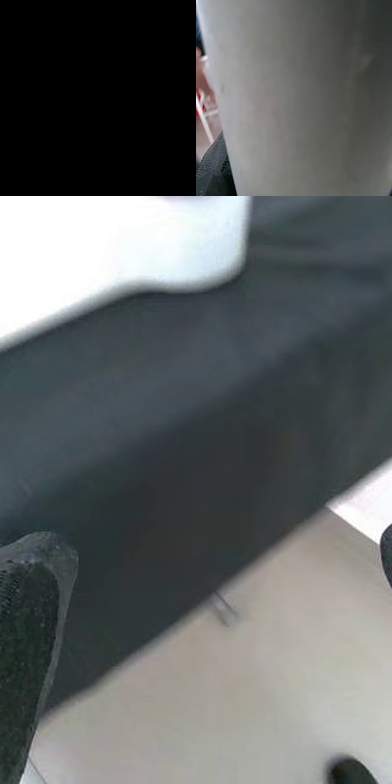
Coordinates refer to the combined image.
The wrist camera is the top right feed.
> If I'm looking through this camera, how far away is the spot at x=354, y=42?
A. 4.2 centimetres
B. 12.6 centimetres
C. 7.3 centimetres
A
